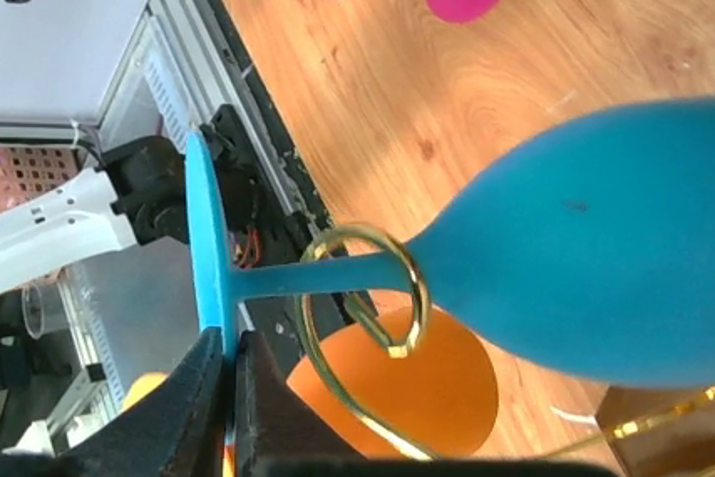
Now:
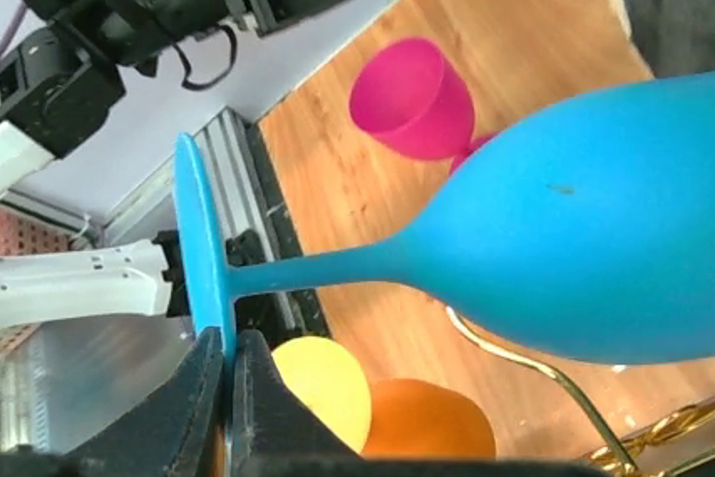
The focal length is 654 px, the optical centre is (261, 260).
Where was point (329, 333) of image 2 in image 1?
[328, 214]
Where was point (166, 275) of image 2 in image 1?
[116, 207]
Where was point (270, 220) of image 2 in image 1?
[246, 84]
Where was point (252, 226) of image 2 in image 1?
[227, 99]
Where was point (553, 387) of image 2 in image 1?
hidden
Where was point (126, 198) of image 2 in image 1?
[107, 90]
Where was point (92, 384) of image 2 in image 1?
[132, 296]
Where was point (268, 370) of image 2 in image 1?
on the gripper
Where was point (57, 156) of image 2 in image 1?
out of view
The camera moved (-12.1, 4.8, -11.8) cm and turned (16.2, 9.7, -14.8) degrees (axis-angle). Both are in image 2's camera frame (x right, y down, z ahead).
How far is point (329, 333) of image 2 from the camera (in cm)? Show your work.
Match in image 1: (328, 214)
Lens distortion: small
Corrected for the turn = (328, 214) rotated by (-16.2, -9.7, 14.8) degrees = (203, 404)
Parallax in x = 203 - 329 = -126 px
Pixels from centre = 203 - 261 = -58 px
Depth = (focal length * move right - pixels from centre * move ahead) / parallax = (654 * (-12.1) - (-58) * (-11.8)) / (-126) = (-7913.4 - 684.4) / (-126) = -8597.8 / (-126) = 68.2 cm
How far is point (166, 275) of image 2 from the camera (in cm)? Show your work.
Match in image 1: (116, 207)
Lens distortion: small
Corrected for the turn = (116, 207) rotated by (-16.2, -9.7, 14.8) degrees = (-12, 341)
Parallax in x = -12 - 166 = -178 px
Pixels from centre = -12 - 261 = -273 px
Depth = (focal length * move right - pixels from centre * move ahead) / parallax = (654 * (-12.1) - (-273) * (-11.8)) / (-178) = (-7913.4 - 3221.4) / (-178) = -11134.8 / (-178) = 62.6 cm
